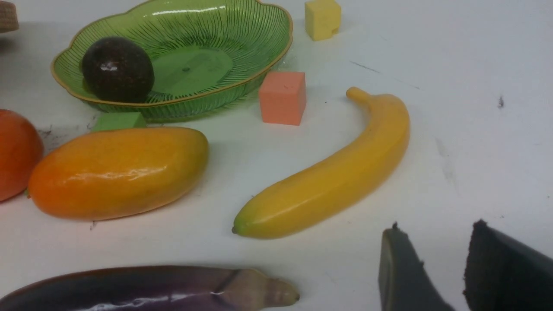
* **the point at column 381, row 23 observed depth:** 495 millimeters
* **the point at column 212, row 72 camera depth:** 435 millimeters
* **the eggplant near column 130, row 289 depth from viewpoint:** 209 millimeters
* **the point at column 384, row 168–the eggplant near column 130, row 289 distance:** 180 millimeters
* **less depth (the point at column 384, row 168 vs the point at column 210, row 298):** The point at column 210, row 298
* **measured depth of the point at column 208, row 59:** 458 millimeters
* **the point at column 230, row 200 distance to camera:** 295 millimeters
